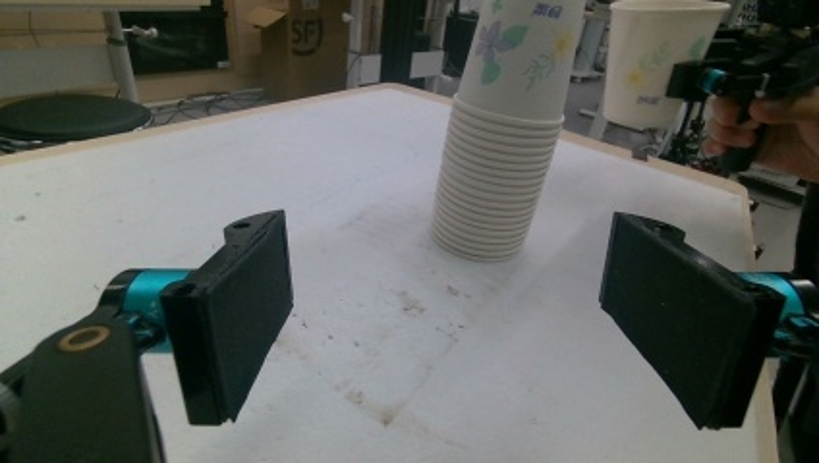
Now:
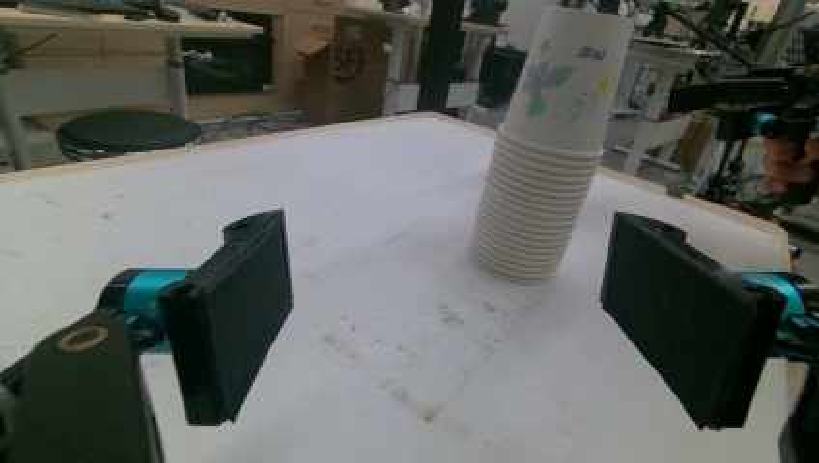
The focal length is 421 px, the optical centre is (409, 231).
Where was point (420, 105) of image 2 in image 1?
[383, 76]
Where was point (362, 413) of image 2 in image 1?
[313, 422]
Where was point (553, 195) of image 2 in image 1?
[513, 168]
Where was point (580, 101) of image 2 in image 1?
[537, 64]
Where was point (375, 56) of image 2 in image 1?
[335, 27]
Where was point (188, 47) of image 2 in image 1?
[130, 23]
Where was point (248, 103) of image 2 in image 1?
[203, 81]
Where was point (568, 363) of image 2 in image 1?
[535, 345]
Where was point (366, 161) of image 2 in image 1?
[320, 139]
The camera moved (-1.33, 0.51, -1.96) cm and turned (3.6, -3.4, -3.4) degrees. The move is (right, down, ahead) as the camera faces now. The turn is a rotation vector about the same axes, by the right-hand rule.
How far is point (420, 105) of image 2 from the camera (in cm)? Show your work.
In image 1: (383, 76)
Lens distortion: small
Without the rotation = (383, 76) rotated by (-3.6, 3.4, 3.4) degrees = (417, 105)
Shift in x = 417 - 420 = -3 px, too small to triangulate
Depth ≈ 153.6 cm
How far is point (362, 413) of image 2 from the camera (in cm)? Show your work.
In image 1: (313, 422)
Lens distortion: small
Without the rotation = (313, 422) rotated by (-3.6, 3.4, 3.4) degrees = (324, 447)
Shift in x = 324 - 362 = -38 px
Pixels from centre = 324 - 409 = -85 px
Depth = (focal length × move right - pixels from centre × move ahead) / shift = (421 × (-1.33) - (-85) × (-1.96)) / (-38) = (-559.93 - 166.6) / (-38) = -726.53 / (-38) = 19.1 cm
